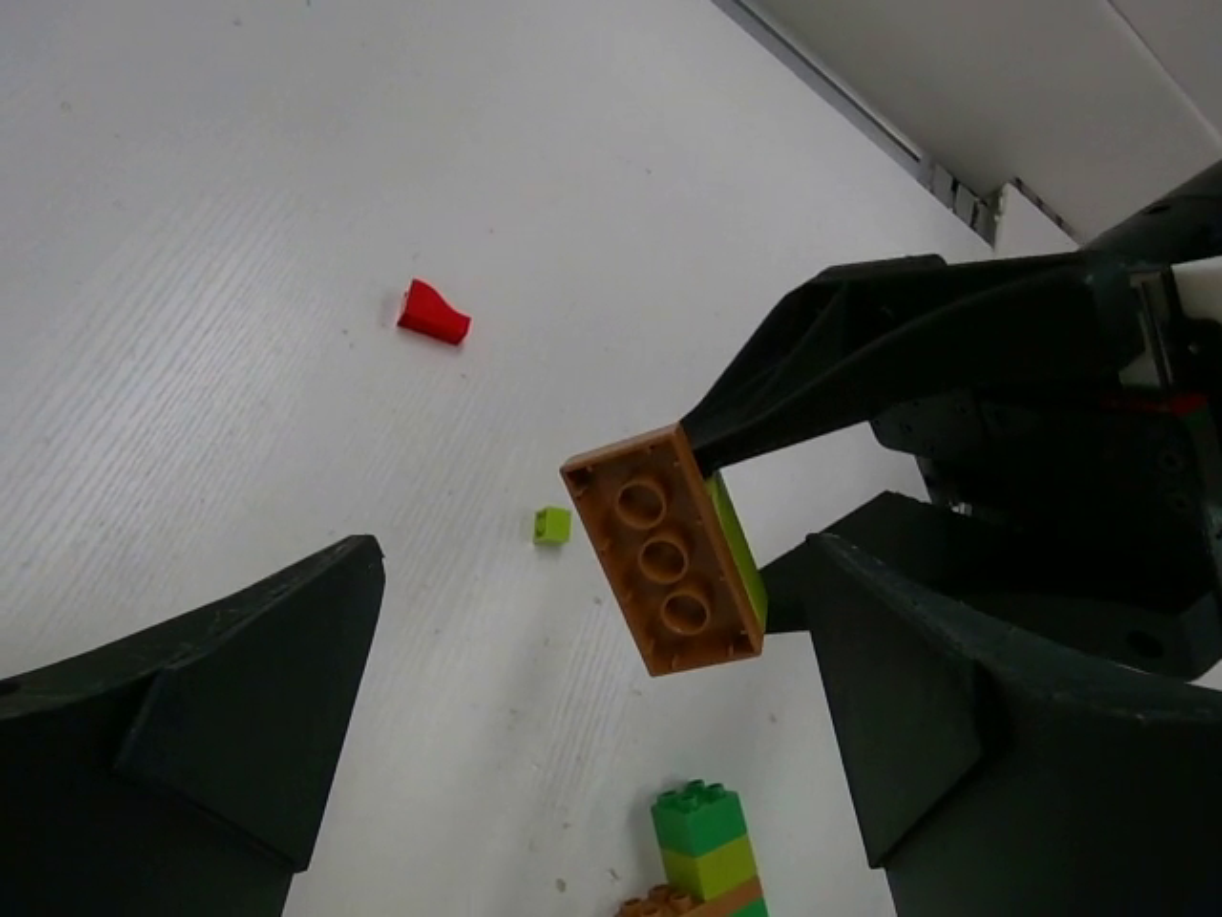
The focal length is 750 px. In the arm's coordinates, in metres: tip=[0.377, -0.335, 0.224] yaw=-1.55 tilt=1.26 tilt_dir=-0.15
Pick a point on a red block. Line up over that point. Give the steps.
Red block: at (430, 316)
Spot straight below the gripper: (384, 644)
Offset right in the image ≈ 0.004 m
Offset up in the image ≈ 0.152 m
Image right, in the arm's axes = (cos(yaw), sin(yaw)) = (cos(-1.55), sin(-1.55)) = (0.021, -1.000)
Image up, in the arm's axes = (-sin(yaw), cos(yaw)) = (1.000, 0.021)
Move = offset right * image right + offset up * image up = 0.004 * (0.021, -1.000) + 0.152 * (1.000, 0.021) = (0.152, -0.001) m
Target = tip + move = (0.377, -0.335) + (0.152, -0.001) = (0.529, -0.336) m
Distance to move = sqrt(0.152^2 + (-0.001)^2) = 0.152 m
Already lined up (within 0.02 m)? 0.152 >= 0.02, so no
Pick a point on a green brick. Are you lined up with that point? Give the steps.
Green brick: at (697, 816)
Spot straight below the gripper: (384, 644)
Offset right in the image ≈ 0.142 m
Offset up in the image ≈ -0.075 m
Image right, in the arm's axes = (cos(yaw), sin(yaw)) = (cos(-1.55), sin(-1.55)) = (0.021, -1.000)
Image up, in the arm's axes = (-sin(yaw), cos(yaw)) = (1.000, 0.021)
Move = offset right * image right + offset up * image up = 0.142 * (0.021, -1.000) + (-0.075) * (1.000, 0.021) = (-0.072, -0.144) m
Target = tip + move = (0.377, -0.335) + (-0.072, -0.144) = (0.305, -0.479) m
Distance to move = sqrt((-0.072)^2 + (-0.144)^2) = 0.161 m
Lined up (within 0.02 m)? 0.161 >= 0.02, so no
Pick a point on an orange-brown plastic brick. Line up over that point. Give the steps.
Orange-brown plastic brick: at (638, 488)
Spot straight below the gripper: (384, 644)
Offset right in the image ≈ 0.024 m
Offset up in the image ≈ 0.022 m
Image right, in the arm's axes = (cos(yaw), sin(yaw)) = (cos(-1.55), sin(-1.55)) = (0.021, -1.000)
Image up, in the arm's axes = (-sin(yaw), cos(yaw)) = (1.000, 0.021)
Move = offset right * image right + offset up * image up = 0.024 * (0.021, -1.000) + 0.022 * (1.000, 0.021) = (0.023, -0.024) m
Target = tip + move = (0.377, -0.335) + (0.023, -0.024) = (0.400, -0.359) m
Distance to move = sqrt(0.023^2 + (-0.024)^2) = 0.033 m
Already lined up (within 0.02 m)? 0.033 >= 0.02, so no
